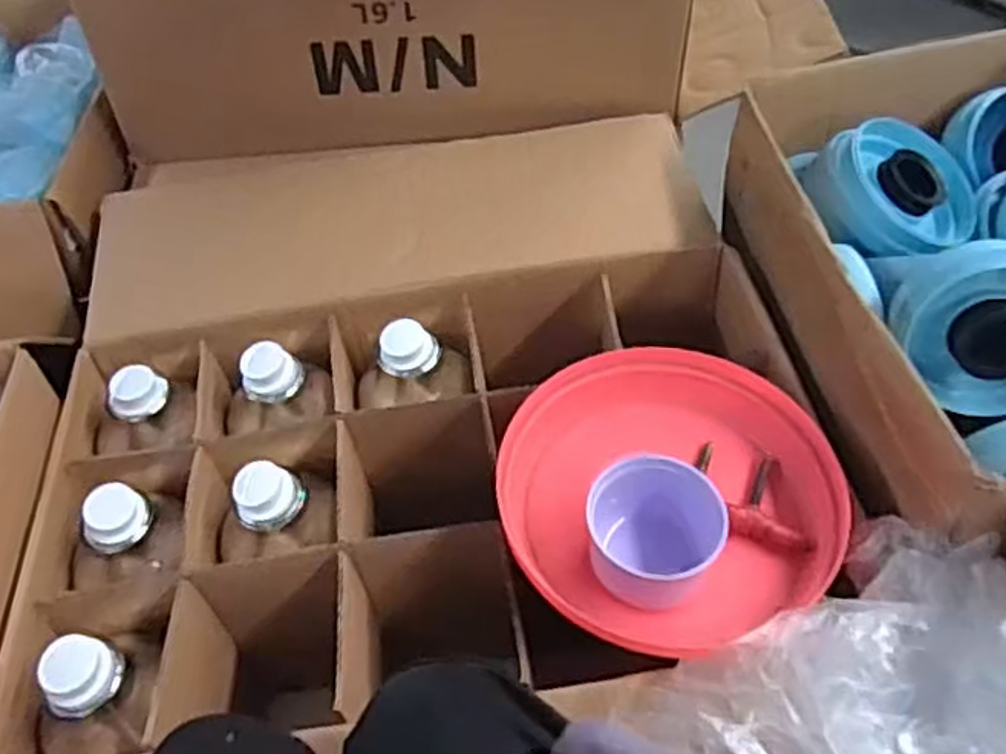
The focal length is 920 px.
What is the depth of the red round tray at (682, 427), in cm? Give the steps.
Edges: (495, 501), (854, 504)
Actual span: about 25.4 cm
Span in pixels = sqrt((854 - 495)^2 + (504 - 501)^2) = 359 px
Distance = focal length * actual span / span in pixels = 920 * 25.4 / 359 = 65.1 cm
